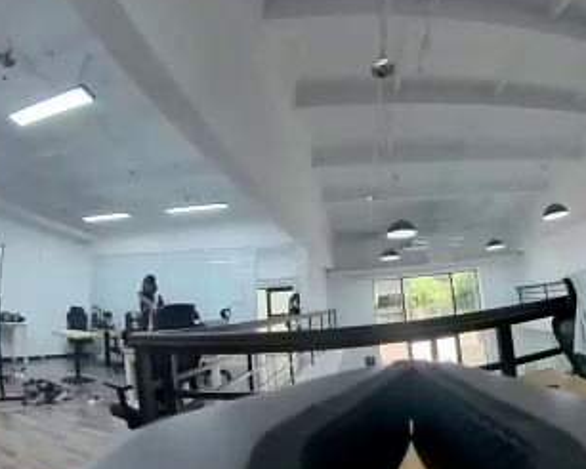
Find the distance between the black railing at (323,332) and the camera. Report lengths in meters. Estimated at 1.15 m.
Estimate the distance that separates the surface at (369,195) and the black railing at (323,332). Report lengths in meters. approx 4.96 m
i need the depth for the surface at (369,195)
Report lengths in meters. Depth: 5.75 m.
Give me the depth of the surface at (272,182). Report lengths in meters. I'd say 3.13 m.
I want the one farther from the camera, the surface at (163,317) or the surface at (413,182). Farther: the surface at (413,182)
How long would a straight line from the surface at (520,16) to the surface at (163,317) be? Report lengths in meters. Roughly 3.95 m in a straight line.
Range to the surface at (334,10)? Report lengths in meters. It's 2.20 m away.
